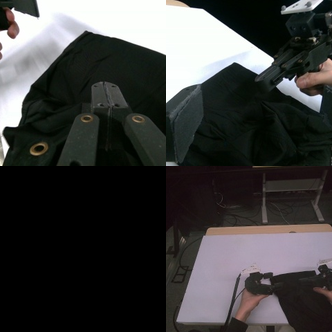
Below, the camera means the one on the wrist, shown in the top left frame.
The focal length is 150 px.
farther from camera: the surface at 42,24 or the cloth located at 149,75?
The surface at 42,24
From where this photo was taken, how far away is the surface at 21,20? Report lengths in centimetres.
39.6 centimetres
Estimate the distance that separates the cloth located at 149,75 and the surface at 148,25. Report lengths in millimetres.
74 millimetres
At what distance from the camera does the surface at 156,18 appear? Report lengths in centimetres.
17.9 centimetres
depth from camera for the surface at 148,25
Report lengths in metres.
0.179 metres
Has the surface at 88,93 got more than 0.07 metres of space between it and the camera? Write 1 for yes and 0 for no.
1
